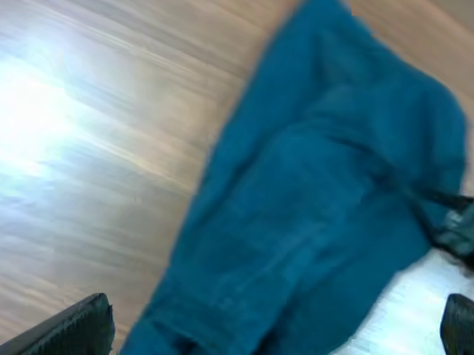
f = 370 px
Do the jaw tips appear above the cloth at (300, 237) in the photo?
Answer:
no
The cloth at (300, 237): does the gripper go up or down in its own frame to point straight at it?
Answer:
down
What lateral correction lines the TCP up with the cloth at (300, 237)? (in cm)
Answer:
right by 2.1 centimetres
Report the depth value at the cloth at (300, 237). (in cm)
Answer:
~37.4 centimetres
